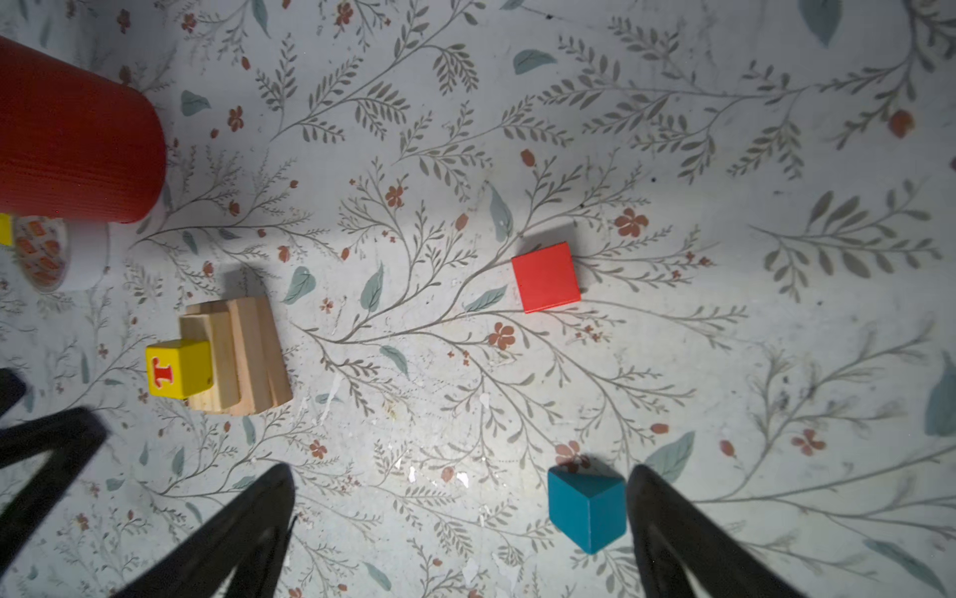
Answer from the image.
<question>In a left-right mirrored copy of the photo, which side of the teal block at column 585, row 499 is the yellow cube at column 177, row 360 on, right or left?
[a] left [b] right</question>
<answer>b</answer>
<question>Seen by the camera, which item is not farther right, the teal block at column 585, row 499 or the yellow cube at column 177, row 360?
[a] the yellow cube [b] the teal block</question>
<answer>a</answer>
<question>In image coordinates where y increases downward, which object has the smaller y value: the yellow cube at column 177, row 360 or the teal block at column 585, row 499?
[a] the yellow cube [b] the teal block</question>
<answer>a</answer>
